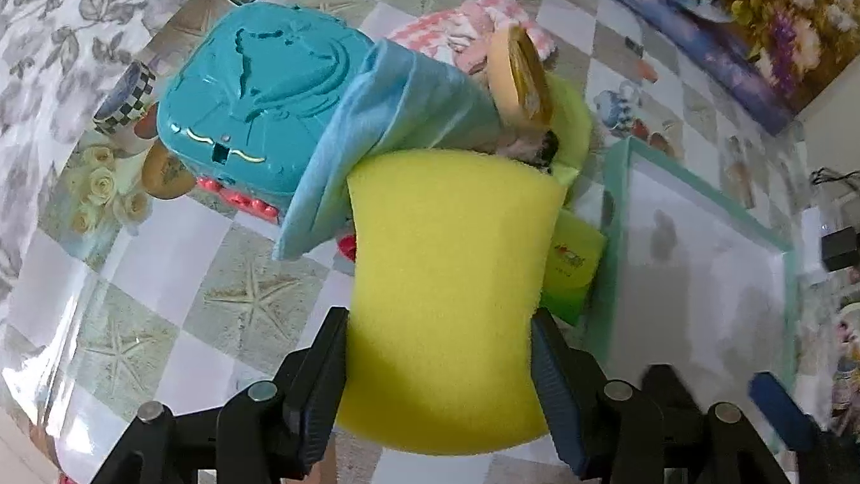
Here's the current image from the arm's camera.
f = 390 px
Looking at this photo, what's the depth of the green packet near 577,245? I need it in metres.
0.224 m
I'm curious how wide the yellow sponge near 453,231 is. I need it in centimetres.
5.6 cm
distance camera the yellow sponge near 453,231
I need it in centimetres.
11.9 cm
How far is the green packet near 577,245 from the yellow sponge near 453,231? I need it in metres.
0.133 m
